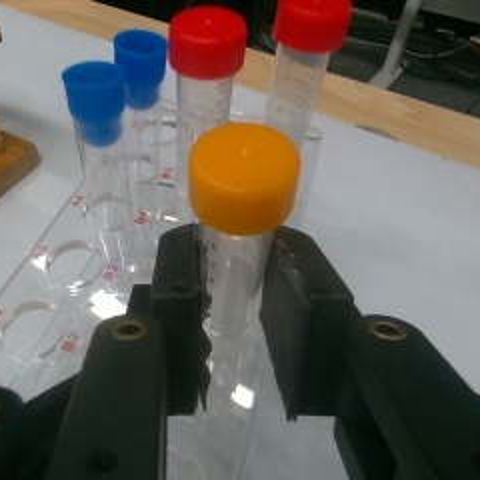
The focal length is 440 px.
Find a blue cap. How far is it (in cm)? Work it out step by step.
Location: (91, 77)
Edges: (93, 63), (93, 145)
Size in the image = 145 - 63 = 82 px
Real size ≈ 2.2 cm
Depth = focal length × real size / size in the image = 440 × 2.2 / 82 = 11.8 cm
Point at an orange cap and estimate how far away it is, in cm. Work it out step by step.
Location: (245, 155)
Edges: (244, 123), (244, 235)
Size in the image = 235 - 123 = 112 px
Real size ≈ 1.8 cm
Depth = focal length × real size / size in the image = 440 × 1.8 / 112 = 7.1 cm
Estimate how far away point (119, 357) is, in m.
0.064
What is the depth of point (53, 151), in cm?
28.0
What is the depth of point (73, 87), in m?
0.114
